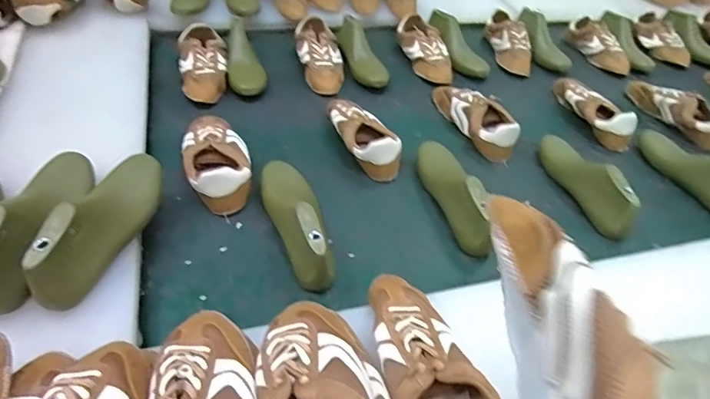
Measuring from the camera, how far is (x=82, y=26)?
0.97 metres

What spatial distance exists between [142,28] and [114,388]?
910mm

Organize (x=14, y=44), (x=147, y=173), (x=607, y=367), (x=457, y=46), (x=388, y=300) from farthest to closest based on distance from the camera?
(x=457, y=46) → (x=14, y=44) → (x=147, y=173) → (x=388, y=300) → (x=607, y=367)

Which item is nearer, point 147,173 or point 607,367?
point 607,367

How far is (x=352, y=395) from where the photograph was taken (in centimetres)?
37.7

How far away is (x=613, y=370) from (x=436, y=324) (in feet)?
1.00

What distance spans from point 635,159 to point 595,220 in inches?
10.73

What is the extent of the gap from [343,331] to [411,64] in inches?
32.95

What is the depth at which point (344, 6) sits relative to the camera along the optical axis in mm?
1173

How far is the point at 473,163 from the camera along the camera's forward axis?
897 mm

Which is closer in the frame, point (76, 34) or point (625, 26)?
point (76, 34)

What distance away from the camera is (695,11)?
1.50 metres

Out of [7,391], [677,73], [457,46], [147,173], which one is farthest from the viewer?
[677,73]

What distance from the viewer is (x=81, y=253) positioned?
0.52 meters

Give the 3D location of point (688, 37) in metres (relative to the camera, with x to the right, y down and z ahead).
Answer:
(0.976, -0.476, 1.329)

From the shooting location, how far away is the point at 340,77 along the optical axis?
101.6 cm

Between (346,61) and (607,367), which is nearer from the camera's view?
(607,367)

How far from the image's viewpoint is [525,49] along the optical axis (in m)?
1.18

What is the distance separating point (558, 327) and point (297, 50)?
3.062 ft

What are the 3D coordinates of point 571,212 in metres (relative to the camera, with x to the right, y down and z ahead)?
(0.384, 0.024, 0.805)

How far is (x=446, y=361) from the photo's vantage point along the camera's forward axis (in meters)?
0.47

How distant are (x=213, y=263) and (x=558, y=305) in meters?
0.51

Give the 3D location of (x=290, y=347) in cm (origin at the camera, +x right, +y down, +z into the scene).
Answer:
(-6.3, 14.4, 44.2)
